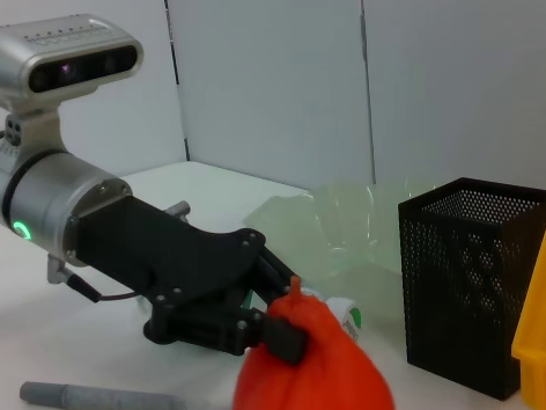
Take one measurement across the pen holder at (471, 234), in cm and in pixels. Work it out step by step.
True size: about 13.1 cm
Edges: (441, 376), (485, 181)
Apparent size = sqrt((485 - 441)^2 + (376 - 181)^2) = 200 px
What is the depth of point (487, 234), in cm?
39.6
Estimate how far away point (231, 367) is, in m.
0.48
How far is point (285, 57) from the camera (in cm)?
84.9
